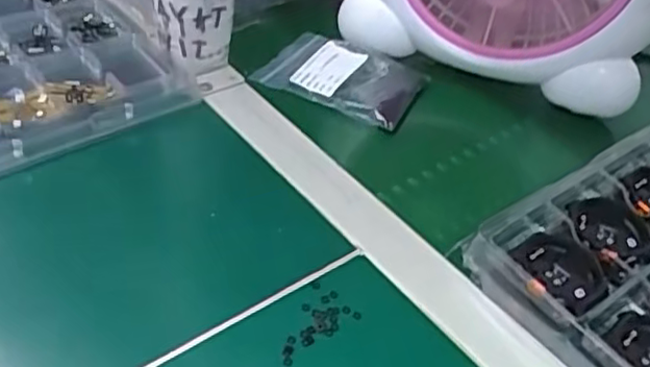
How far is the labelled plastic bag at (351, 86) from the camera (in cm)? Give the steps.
Edges: (248, 77), (428, 81)
Real size ≈ 15.3 cm
Size in pixels = √((428 − 248)² + (81 − 77)²) = 180 px
Focal length ≈ 680 px
Distance from the camera = focal length × real size ÷ size in pixels = 680 × 15.3 ÷ 180 = 57.8 cm
